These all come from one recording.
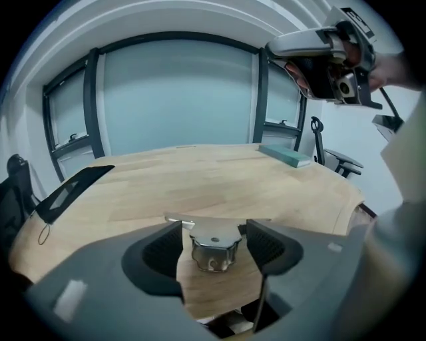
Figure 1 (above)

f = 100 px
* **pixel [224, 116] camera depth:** 91.9 centimeters
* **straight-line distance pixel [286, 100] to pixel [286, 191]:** 149.5 centimeters
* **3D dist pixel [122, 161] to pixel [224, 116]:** 90.5 centimeters
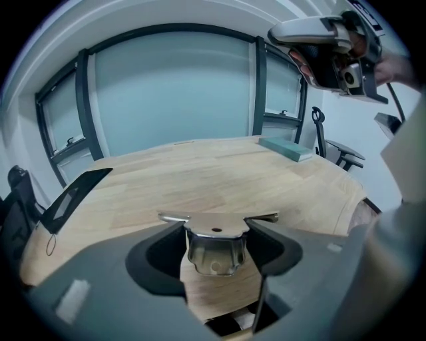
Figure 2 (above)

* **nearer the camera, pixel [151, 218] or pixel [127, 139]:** pixel [151, 218]
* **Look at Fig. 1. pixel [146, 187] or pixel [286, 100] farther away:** pixel [286, 100]
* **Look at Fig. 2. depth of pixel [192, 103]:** 77.0 centimeters
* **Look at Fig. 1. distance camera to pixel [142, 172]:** 28.5 centimeters
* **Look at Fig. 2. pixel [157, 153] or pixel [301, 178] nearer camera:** pixel [301, 178]
